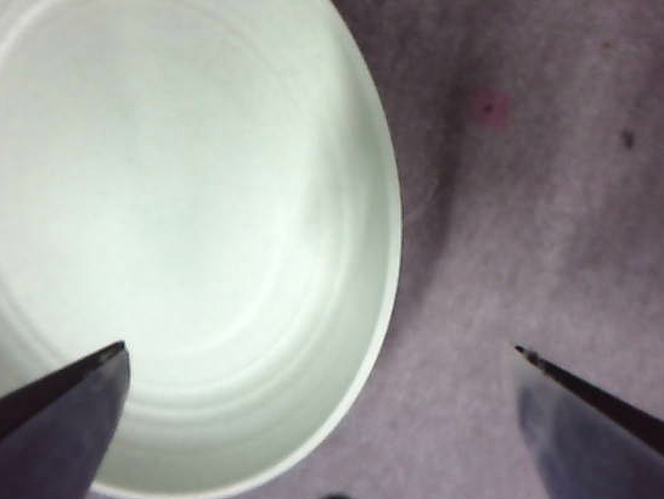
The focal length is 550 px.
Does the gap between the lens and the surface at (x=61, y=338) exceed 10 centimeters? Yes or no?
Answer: yes
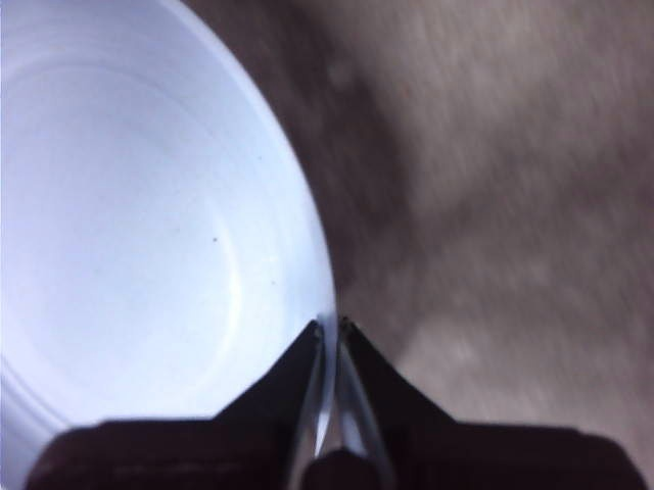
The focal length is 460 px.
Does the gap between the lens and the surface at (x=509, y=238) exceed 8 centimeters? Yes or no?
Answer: yes
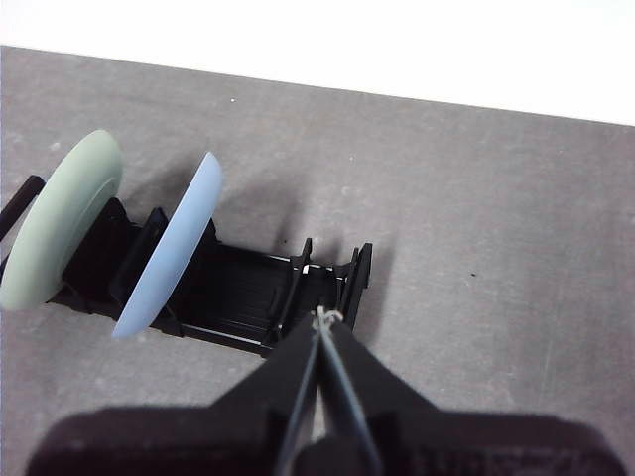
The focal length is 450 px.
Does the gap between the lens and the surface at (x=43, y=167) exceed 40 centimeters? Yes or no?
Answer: yes
